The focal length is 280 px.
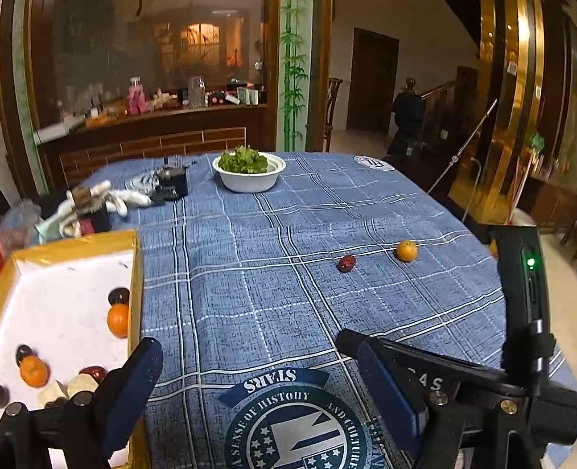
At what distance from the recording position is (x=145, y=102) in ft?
3.545

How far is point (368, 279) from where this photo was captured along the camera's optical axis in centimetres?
35.9

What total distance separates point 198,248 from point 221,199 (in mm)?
161

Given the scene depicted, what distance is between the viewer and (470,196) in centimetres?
188.0

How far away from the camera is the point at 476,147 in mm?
1747

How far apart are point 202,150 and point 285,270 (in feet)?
3.389

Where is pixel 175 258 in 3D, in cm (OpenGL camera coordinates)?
(-15.6, -3.2, -35.8)

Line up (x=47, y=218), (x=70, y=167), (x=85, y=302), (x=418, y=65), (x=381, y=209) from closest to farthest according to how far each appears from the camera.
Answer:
1. (x=85, y=302)
2. (x=381, y=209)
3. (x=47, y=218)
4. (x=70, y=167)
5. (x=418, y=65)

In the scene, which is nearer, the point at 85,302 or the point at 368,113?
the point at 85,302

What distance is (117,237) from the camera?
333 millimetres

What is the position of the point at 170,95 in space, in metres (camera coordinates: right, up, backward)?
(-0.574, 0.730, -1.179)

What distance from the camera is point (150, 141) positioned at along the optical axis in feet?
3.594

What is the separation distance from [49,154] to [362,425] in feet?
5.283

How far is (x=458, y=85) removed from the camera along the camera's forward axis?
2.705 meters

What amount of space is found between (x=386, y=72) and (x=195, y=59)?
14.153 ft

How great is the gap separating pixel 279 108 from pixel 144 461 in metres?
1.477

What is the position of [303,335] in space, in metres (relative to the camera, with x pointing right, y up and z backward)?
(0.017, -0.105, -0.274)

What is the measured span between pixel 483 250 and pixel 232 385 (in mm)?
498

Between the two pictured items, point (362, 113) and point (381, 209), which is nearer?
point (381, 209)

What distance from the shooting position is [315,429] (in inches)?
7.40

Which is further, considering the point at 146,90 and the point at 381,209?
the point at 146,90

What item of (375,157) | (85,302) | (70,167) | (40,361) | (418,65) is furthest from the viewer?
(418,65)

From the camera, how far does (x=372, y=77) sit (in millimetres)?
4175
